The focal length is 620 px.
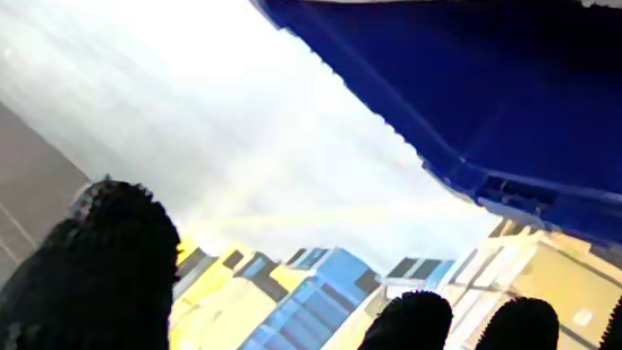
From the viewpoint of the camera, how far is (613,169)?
0.25m

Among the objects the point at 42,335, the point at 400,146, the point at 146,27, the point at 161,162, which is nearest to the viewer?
the point at 42,335

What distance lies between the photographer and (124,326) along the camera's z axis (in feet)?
0.26

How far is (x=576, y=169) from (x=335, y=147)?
20.7 centimetres

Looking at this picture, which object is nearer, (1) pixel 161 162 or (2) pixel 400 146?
(2) pixel 400 146

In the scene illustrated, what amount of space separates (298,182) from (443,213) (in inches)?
4.32

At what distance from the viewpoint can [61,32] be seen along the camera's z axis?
0.62m

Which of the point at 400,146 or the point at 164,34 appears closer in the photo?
the point at 400,146

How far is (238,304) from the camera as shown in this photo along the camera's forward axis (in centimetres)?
40.5

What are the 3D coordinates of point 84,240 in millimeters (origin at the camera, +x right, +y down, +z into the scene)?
(-28, 9, 87)

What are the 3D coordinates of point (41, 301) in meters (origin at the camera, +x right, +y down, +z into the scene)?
(-0.030, 0.015, 0.078)

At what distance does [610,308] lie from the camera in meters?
0.31

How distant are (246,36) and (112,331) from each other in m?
0.48

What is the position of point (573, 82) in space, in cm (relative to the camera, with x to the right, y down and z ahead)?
(13.2, -4.7, 29.6)

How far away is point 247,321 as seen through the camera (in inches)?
15.57

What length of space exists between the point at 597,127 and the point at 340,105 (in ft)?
0.73

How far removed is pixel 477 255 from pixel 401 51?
13.1 centimetres

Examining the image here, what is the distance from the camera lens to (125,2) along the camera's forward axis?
2.002 feet

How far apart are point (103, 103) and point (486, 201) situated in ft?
1.17

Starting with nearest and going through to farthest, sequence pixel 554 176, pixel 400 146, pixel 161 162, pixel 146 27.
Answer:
pixel 554 176 → pixel 400 146 → pixel 161 162 → pixel 146 27

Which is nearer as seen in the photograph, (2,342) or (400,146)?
(2,342)

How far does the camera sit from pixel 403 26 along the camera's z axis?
0.31 m

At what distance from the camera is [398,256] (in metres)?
0.38
